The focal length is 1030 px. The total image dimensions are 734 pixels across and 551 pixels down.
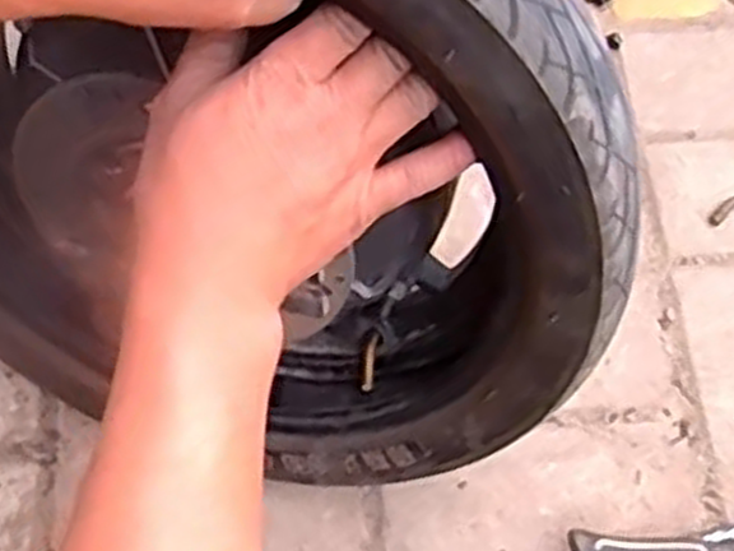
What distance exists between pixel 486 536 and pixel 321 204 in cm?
30.7

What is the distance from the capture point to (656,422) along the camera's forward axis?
643 millimetres

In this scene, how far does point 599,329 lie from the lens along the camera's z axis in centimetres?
43.5

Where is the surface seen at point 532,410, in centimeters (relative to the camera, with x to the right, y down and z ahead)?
(7.6, 6.2, 48.4)

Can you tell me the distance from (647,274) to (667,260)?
0.02m

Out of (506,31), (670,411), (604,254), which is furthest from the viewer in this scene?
(670,411)

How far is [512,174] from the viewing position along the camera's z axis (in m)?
0.38

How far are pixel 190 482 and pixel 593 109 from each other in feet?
0.63

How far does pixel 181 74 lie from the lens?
38.7 cm

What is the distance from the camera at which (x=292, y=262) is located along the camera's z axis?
37.9cm

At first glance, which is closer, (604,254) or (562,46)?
(562,46)

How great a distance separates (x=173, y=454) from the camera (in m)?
0.33

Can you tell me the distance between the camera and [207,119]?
363mm

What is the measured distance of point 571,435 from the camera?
64.1 cm

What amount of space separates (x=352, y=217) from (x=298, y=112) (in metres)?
0.05

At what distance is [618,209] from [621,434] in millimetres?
278

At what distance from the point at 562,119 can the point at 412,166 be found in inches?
2.48

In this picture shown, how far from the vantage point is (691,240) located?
0.70 metres

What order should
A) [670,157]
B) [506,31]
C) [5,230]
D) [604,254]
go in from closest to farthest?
[506,31] → [604,254] → [5,230] → [670,157]

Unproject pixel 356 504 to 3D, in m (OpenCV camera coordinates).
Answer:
(-0.007, 0.137, 0.619)

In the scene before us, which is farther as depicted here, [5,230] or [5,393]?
[5,393]

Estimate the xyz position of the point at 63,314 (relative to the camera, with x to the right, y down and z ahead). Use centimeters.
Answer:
(-16.9, 2.2, 56.3)

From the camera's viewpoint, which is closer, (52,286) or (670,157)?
(52,286)
